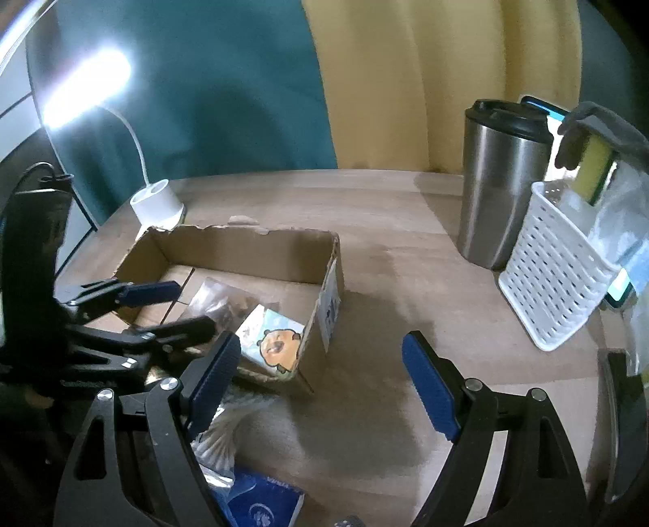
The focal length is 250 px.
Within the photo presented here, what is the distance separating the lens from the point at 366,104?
0.312 meters

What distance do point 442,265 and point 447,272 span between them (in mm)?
11

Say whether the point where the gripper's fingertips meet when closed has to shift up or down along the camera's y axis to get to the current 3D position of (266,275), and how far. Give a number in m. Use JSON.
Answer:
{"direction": "up", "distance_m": 0.026}

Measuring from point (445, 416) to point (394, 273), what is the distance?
193mm

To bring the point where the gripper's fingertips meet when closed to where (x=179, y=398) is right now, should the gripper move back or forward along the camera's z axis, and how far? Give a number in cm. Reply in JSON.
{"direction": "back", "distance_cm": 6.4}

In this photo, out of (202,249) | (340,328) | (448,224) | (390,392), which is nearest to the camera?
(390,392)

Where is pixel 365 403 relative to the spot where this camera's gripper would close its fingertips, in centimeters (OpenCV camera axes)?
(3.1, 6.8, 3.8)

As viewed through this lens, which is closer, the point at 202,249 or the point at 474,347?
the point at 474,347

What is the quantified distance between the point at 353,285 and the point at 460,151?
308 mm

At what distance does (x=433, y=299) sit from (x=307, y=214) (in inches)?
8.19

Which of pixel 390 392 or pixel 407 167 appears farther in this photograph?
pixel 407 167

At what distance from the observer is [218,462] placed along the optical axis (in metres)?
0.119

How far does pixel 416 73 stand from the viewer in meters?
0.244

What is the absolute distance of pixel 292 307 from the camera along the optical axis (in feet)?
0.769

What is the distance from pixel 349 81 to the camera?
0.943 feet

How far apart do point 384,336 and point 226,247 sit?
0.179 meters

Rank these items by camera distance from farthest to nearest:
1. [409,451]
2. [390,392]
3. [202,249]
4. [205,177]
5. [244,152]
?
1. [205,177]
2. [244,152]
3. [202,249]
4. [390,392]
5. [409,451]

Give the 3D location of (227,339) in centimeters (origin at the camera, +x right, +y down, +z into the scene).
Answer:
(-4.3, 3.3, 10.4)

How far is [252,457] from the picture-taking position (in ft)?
0.478

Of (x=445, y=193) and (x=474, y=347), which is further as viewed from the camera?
(x=445, y=193)

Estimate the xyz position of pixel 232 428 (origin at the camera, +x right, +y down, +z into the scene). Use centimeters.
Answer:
(-6.8, 12.4, 15.2)

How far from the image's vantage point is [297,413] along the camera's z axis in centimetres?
16.9

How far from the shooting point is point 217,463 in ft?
0.386

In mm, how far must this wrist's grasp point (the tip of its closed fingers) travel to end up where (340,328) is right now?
90

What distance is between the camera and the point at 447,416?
0.062 meters

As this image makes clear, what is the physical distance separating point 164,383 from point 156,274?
280 mm

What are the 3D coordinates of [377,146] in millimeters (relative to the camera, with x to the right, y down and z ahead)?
(90, -197, 371)
